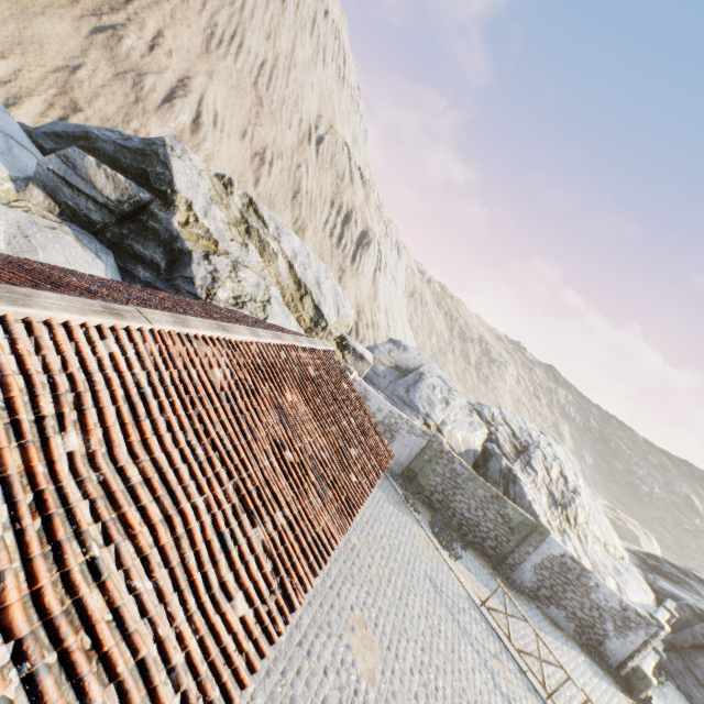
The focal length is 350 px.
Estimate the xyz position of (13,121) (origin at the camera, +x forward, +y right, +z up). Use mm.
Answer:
(14523, -13956, 9508)

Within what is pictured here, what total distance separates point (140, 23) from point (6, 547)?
140 ft

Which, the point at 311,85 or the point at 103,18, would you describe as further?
the point at 311,85

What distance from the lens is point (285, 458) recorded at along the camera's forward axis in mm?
6031

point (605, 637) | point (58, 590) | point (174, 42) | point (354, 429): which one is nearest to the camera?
point (58, 590)

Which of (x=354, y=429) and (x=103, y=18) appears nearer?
(x=354, y=429)

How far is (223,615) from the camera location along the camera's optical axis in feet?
11.7

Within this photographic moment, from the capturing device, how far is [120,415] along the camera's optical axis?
3812 millimetres

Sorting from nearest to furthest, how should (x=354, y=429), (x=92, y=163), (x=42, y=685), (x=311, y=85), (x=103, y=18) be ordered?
(x=42, y=685) → (x=354, y=429) → (x=92, y=163) → (x=103, y=18) → (x=311, y=85)

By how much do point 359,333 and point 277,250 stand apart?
22.1 m

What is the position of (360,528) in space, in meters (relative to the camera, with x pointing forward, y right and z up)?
(12.70, 0.30, -6.37)

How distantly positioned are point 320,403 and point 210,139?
32.9 metres

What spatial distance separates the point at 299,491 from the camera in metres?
5.89

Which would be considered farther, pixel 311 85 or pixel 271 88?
pixel 311 85

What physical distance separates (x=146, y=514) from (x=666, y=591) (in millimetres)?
35886

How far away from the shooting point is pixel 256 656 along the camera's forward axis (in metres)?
3.65

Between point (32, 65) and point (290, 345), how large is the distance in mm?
29859

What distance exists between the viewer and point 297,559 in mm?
4977

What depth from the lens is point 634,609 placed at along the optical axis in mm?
15938

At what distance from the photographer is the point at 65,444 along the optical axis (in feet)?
10.5

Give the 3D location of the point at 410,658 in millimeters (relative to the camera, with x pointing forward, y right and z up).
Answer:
(9180, 1535, -7989)

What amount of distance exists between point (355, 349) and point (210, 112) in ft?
94.1

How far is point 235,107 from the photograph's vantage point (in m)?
36.4
